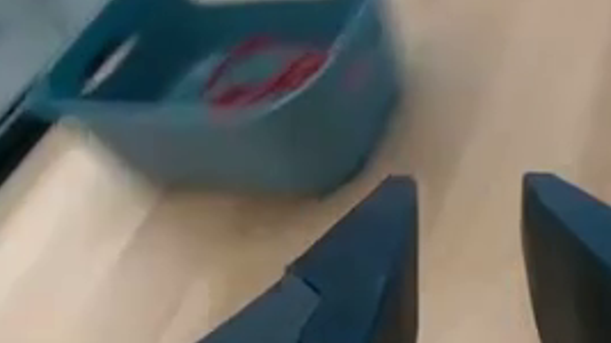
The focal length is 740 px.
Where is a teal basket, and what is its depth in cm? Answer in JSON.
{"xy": [154, 81], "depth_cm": 38.7}
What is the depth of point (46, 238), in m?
0.348
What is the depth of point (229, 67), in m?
0.391
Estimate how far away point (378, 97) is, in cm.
31.4
